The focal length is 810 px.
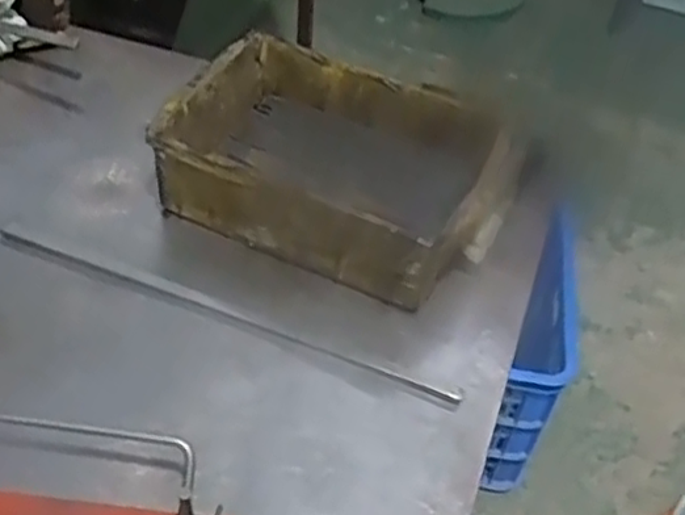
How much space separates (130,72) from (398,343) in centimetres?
41.4

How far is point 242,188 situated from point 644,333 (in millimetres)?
1134

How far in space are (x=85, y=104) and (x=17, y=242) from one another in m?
0.19

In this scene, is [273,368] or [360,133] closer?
[273,368]

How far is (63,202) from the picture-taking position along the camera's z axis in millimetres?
649

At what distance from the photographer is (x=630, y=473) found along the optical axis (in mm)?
1293

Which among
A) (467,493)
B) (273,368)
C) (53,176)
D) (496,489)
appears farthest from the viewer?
(496,489)

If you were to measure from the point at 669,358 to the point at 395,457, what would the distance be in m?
1.11

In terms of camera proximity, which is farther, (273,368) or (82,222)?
(82,222)

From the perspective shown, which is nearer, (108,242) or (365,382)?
(365,382)

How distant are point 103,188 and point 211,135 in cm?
9.9

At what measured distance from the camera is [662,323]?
5.006ft

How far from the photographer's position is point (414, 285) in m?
0.58

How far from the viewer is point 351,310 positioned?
1.957 ft

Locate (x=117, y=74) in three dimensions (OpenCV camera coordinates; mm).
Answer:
(-218, -177, 788)

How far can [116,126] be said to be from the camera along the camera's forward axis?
728mm

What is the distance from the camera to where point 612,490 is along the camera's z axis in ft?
4.20

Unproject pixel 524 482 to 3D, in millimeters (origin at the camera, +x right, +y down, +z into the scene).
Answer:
(289, 358, 1289)

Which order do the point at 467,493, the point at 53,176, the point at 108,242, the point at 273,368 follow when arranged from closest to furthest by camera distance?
1. the point at 467,493
2. the point at 273,368
3. the point at 108,242
4. the point at 53,176

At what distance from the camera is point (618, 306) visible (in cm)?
155.4

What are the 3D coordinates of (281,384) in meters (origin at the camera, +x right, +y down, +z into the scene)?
(-0.041, 0.085, 0.544)

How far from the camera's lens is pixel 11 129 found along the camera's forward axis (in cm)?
70.8

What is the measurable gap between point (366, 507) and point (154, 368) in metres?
0.17
